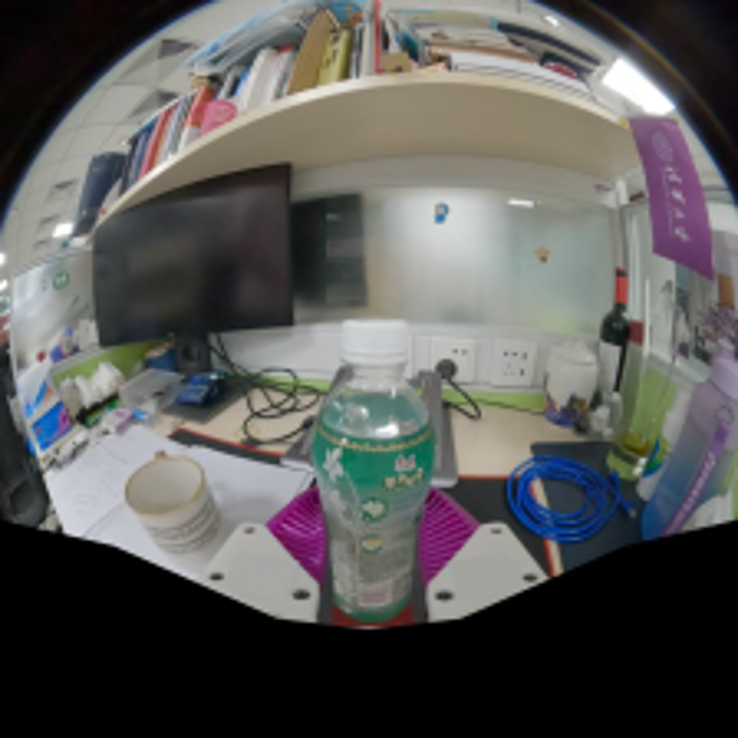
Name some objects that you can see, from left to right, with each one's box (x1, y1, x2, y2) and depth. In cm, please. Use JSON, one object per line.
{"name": "black computer monitor", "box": [92, 165, 293, 346], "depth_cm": 45.6}
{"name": "beige ceramic mug", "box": [125, 451, 221, 557], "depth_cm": 21.9}
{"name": "black cable", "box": [211, 333, 323, 445], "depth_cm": 54.8}
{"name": "silver laptop", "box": [280, 366, 458, 488], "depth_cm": 43.7}
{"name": "blue cable coil", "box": [507, 458, 636, 544], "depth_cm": 22.3}
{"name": "white jar", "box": [544, 343, 600, 425], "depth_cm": 35.3}

